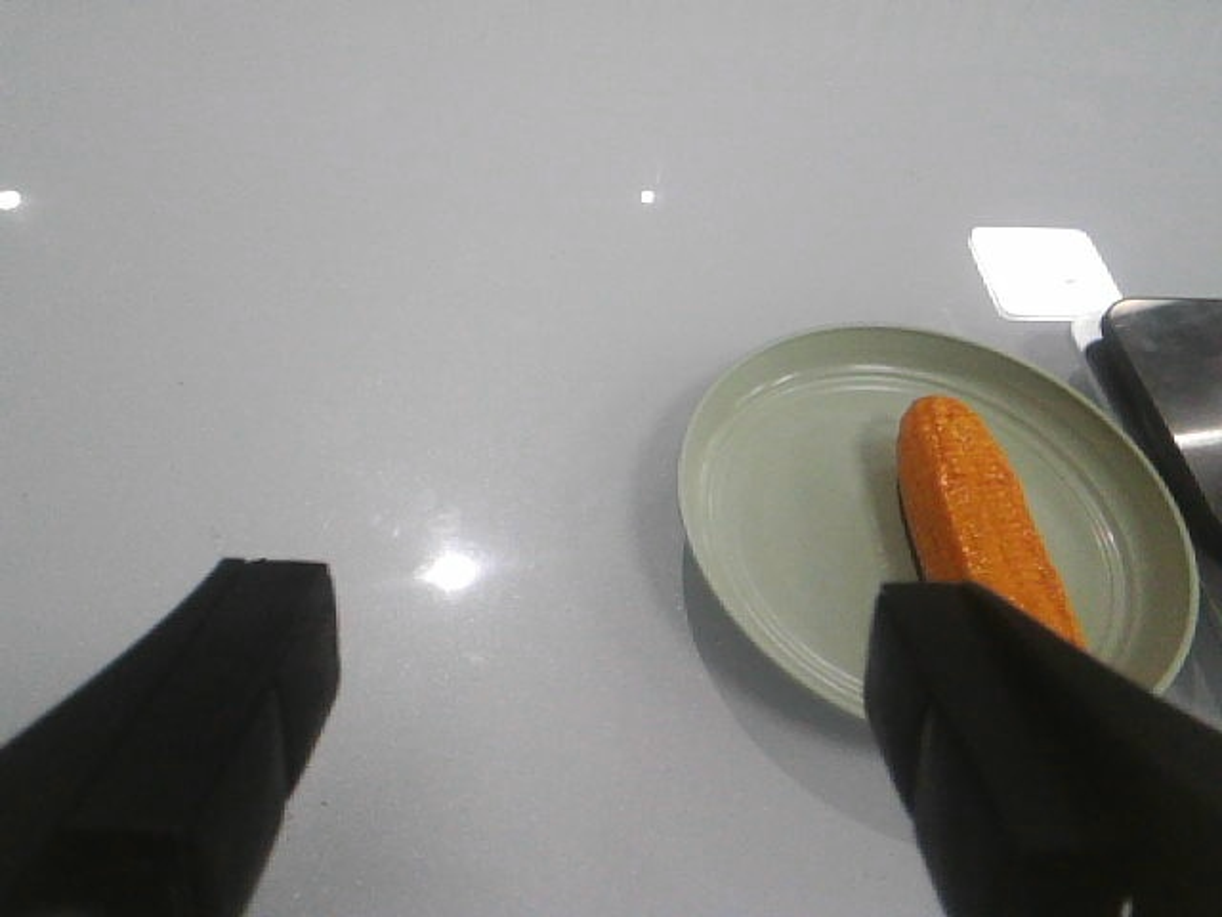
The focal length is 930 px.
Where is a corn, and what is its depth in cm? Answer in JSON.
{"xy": [969, 520], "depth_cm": 33.9}
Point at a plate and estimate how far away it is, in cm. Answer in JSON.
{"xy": [787, 463], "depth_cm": 39.5}
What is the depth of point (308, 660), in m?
0.10
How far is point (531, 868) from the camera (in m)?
0.30
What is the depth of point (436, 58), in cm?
60.3
